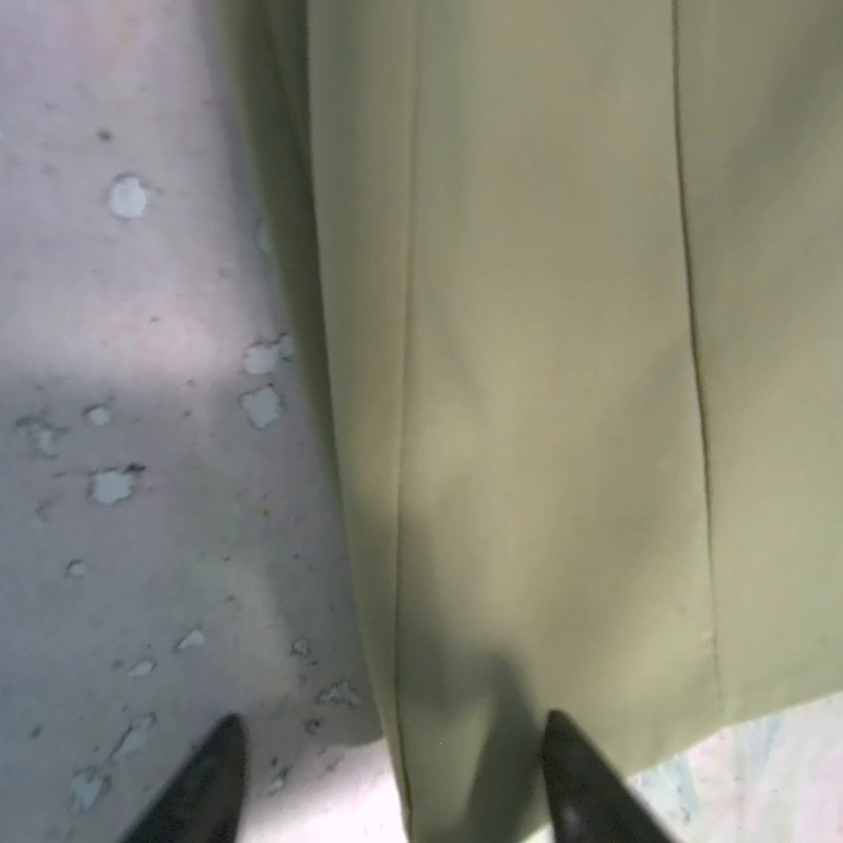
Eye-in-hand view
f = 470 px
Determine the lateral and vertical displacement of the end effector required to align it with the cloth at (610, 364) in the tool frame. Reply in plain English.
In the wrist camera view, aligning the jaws with the cloth at (610, 364) takes a move of 4.8 cm right and 5.5 cm up.
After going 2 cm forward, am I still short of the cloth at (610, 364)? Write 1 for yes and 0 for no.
1
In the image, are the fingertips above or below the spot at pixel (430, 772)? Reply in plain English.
In the image, the fingertips are above the spot at pixel (430, 772).
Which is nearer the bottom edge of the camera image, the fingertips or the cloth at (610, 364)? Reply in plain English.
The fingertips are closer to the bottom edge than the cloth at (610, 364).
